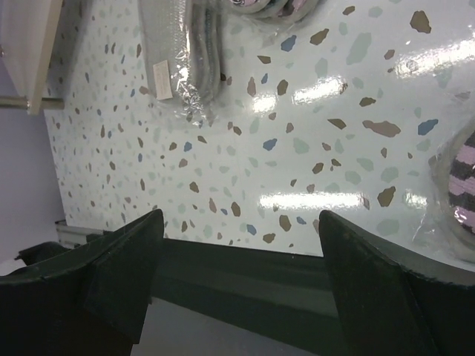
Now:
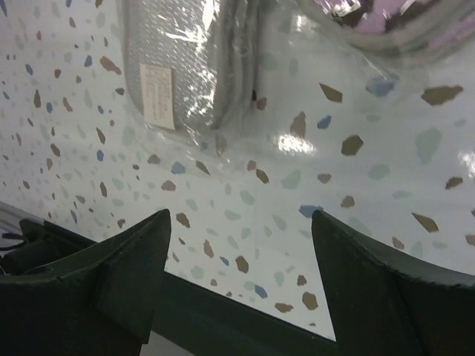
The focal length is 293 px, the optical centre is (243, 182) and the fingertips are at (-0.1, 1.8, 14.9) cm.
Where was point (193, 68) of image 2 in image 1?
[177, 55]
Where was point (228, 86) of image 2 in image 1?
[200, 66]
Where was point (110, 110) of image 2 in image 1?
[145, 121]
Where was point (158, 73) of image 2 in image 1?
[161, 66]
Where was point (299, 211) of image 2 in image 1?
[263, 147]
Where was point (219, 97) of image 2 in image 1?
[193, 70]
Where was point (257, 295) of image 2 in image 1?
[249, 234]
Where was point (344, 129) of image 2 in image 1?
[276, 78]
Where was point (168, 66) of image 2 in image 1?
[165, 58]
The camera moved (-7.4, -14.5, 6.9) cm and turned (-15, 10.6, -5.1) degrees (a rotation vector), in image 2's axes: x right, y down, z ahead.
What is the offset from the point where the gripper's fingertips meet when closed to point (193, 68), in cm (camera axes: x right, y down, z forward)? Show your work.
Match in image 1: (177, 55)
Lens distortion: small
Without the rotation = (177, 55) rotated by (15, -10.6, 5.1) degrees = (117, -74)
Disparity in y = -74 - 68 = -142 px
Pixels from centre = -74 - 182 = -256 px
Depth = (focal length · move down - pixels from centre · move ahead) / disparity = (293 · (-14.5) - (-256) · 6.9) / (-142) = (-4248.5 - (-1766.4)) / (-142) = -2482.1 / (-142) = 17.5 cm
Right of the camera = (x - centre x) · depth / focal length = (193 - 243) · 17.5 / 293 = -3.0 cm
Down from the camera = (y - centre y) · depth / focal length = (68 - 182) · 17.5 / 293 = -6.8 cm
From the fingertips = (right, down, depth) - fingertips = (-3.0, -6.8, 17.5) - (-0.1, 1.8, 14.9) = (-2.9, -8.6, 2.6) cm
Is that point where the fingertips would close? no
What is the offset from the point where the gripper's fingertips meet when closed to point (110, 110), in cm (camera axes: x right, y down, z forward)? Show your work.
Match in image 1: (145, 121)
Lens distortion: small
Without the rotation = (145, 121) rotated by (15, -10.6, 5.1) degrees = (76, 11)
Disparity in y = 11 - 110 = -99 px
Pixels from centre = 11 - 182 = -171 px
Depth = (focal length · move down - pixels from centre · move ahead) / disparity = (293 · (-14.5) - (-171) · 6.9) / (-99) = (-4248.5 - (-1179.9)) / (-99) = -3068.6 / (-99) = 31.0 cm
Right of the camera ≈ -14.2 cm
Down from the camera ≈ -7.7 cm
From the fingertips = (right, down, depth) - fingertips = (-14.2, -7.7, 31.0) - (-0.1, 1.8, 14.9) = (-14.1, -9.5, 16.1) cm
Is that point where the fingertips would close? no
